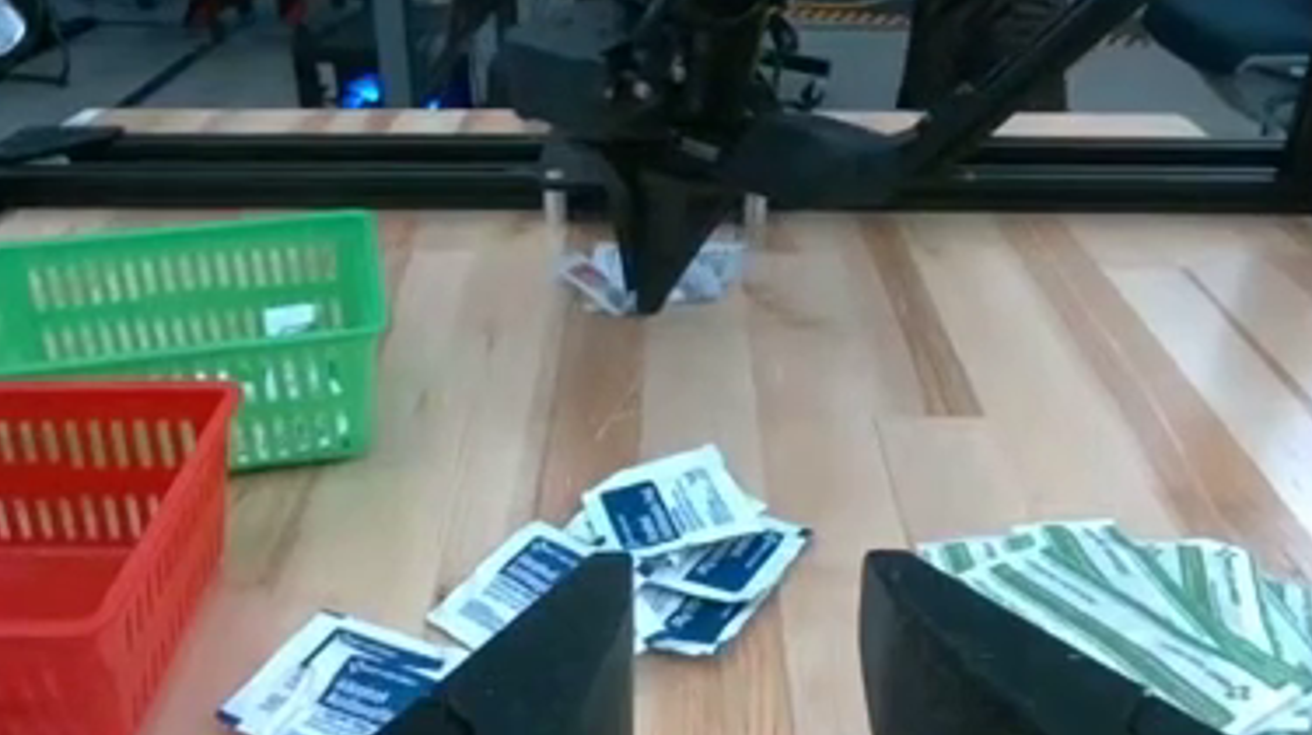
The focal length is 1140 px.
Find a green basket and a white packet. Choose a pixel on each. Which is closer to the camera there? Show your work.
Green basket: at (127, 302), depth ≈ 45.5 cm
White packet: at (669, 505), depth ≈ 37.3 cm
Compare the depths: 37.3 < 45.5
Closer to the camera: white packet
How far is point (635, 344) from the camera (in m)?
0.489
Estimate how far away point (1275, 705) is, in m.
0.290
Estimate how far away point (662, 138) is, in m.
0.449
